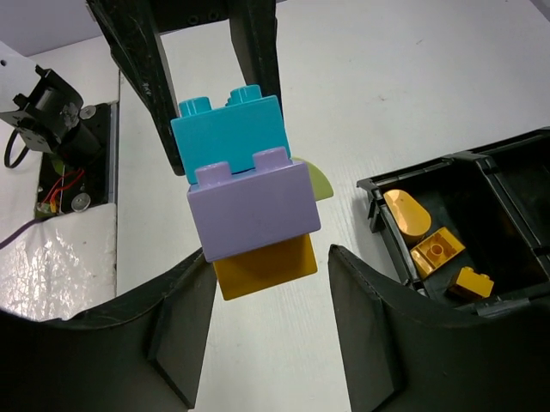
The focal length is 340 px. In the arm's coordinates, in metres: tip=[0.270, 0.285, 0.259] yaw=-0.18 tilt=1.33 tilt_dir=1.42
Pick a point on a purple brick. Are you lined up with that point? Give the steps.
Purple brick: at (256, 208)
Spot straight below the gripper: (272, 251)
Gap right in the picture ≈ 0.005 m, ignoring height (the point only appears left of the landing spot because of the viewpoint)
Gap up in the picture ≈ -0.010 m, ignoring height (the point only appears above the landing spot because of the viewpoint)
Picture right, in the arm's axes = (cos(yaw), sin(yaw)) = (cos(-0.18), sin(-0.18)) = (0.984, -0.179)
Picture up, in the arm's axes = (-sin(yaw), cos(yaw)) = (0.179, 0.984)
Move = gap right × picture right + gap up × picture up = 0.005 × (0.984, -0.179) + (-0.010) × (0.179, 0.984) = (0.003, -0.011) m
Target = tip + move = (0.270, 0.285) + (0.003, -0.011) = (0.273, 0.274) m
Length of the move = √(0.003² + (-0.011)²) = 0.011 m
Lined up (within 0.02 m)? 0.011 < 0.02, so yes
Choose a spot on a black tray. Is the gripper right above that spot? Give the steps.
Black tray: at (487, 192)
Spot straight below the gripper: (272, 251)
Gap right in the picture ≈ 0.196 m
Gap up in the picture ≈ 0.117 m
Picture right, in the arm's axes = (cos(yaw), sin(yaw)) = (cos(-0.18), sin(-0.18)) = (0.984, -0.179)
Picture up, in the arm's axes = (-sin(yaw), cos(yaw)) = (0.179, 0.984)
Move = gap right × picture right + gap up × picture up = 0.196 × (0.984, -0.179) + 0.117 × (0.179, 0.984) = (0.214, 0.080) m
Target = tip + move = (0.270, 0.285) + (0.214, 0.080) = (0.484, 0.365) m
Length of the move = √(0.214² + 0.080²) = 0.228 m
Lined up (within 0.02 m)? 0.228 ≥ 0.02, so no
